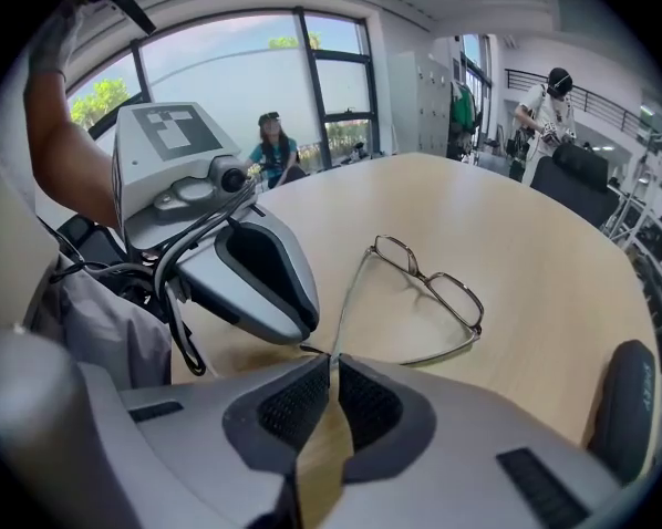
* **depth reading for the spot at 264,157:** 141 centimeters
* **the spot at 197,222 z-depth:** 9 centimeters
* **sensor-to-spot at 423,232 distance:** 23 centimeters
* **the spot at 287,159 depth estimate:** 146 centimeters
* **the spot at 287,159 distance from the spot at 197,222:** 172 centimeters
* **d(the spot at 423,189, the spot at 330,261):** 31 centimeters
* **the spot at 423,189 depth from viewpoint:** 35 centimeters
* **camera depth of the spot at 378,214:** 29 centimeters
